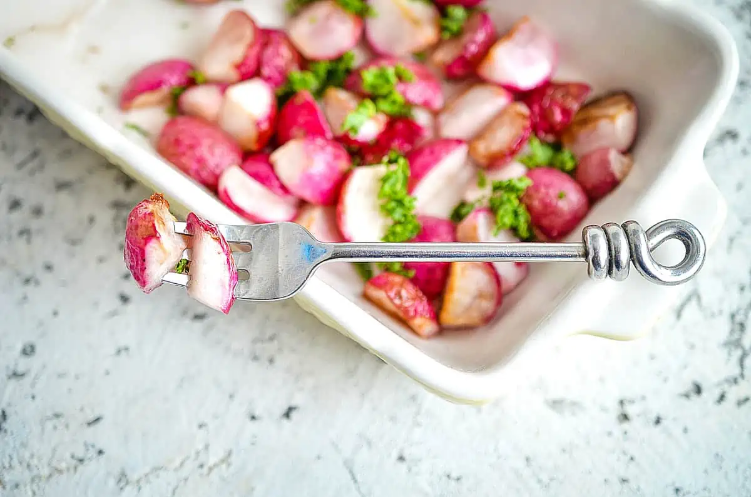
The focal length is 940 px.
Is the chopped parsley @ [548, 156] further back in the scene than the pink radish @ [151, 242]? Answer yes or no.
Yes.

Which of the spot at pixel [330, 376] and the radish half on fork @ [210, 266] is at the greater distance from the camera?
I'd go with the spot at pixel [330, 376].

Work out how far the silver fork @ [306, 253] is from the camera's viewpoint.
282mm or so.

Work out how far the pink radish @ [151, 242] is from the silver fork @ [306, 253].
Around 49mm.

